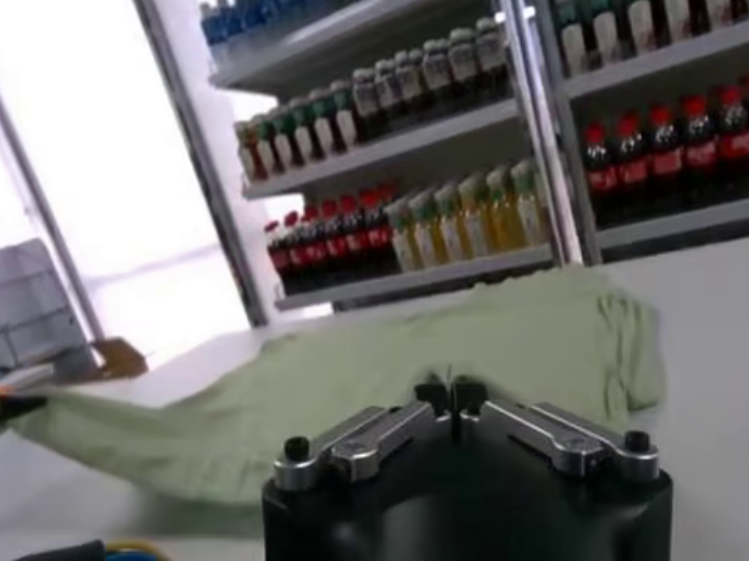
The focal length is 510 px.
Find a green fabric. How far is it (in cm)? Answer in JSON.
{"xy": [548, 333], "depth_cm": 54.6}
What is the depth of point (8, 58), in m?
2.552
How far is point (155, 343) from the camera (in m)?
2.807
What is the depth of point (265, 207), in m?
2.325
